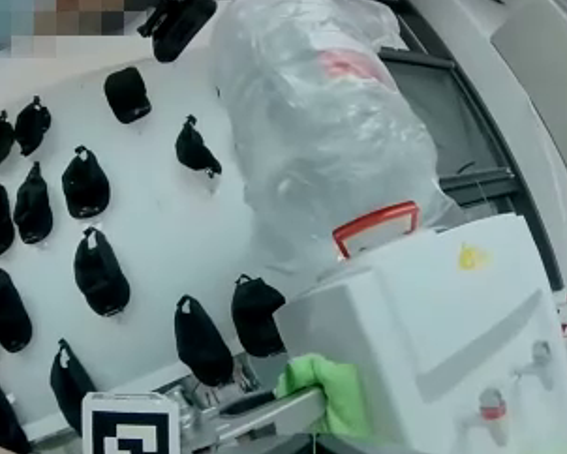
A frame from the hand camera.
estimated depth of point (x=440, y=100): 54.6 in
true distance point (x=295, y=308) to point (x=126, y=117): 39.9 in
foreground pick, point (x=147, y=248) vs point (x=280, y=164): point (x=280, y=164)
point (x=126, y=117) distance from lens: 38.6 in
point (x=168, y=226) distance from lens: 34.7 in
point (x=168, y=226) to point (x=440, y=100) dist: 57.5 in
